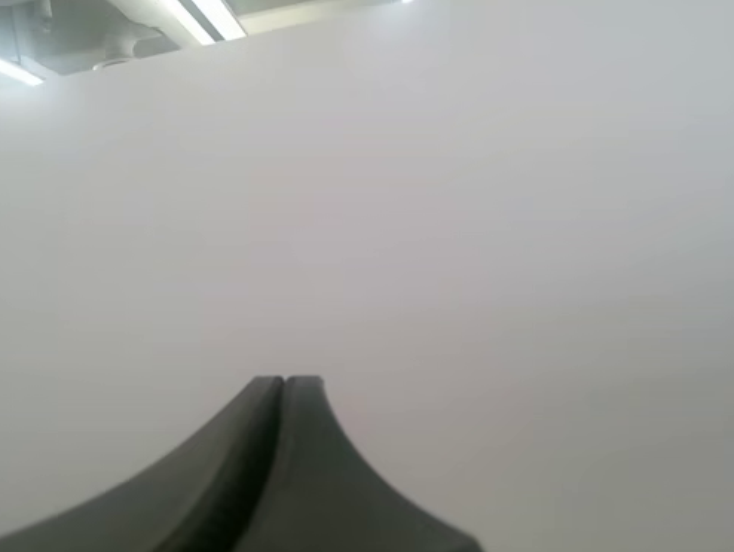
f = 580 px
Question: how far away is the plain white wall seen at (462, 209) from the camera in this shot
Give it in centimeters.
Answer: 46.5 cm

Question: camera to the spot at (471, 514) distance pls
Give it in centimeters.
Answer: 47.8 cm

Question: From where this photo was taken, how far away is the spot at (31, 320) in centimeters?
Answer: 51.1 cm

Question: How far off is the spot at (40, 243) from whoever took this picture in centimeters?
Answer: 50.8 cm

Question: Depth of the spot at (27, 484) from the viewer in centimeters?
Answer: 51.5 cm

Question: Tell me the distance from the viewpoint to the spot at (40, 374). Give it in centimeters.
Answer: 51.1 cm

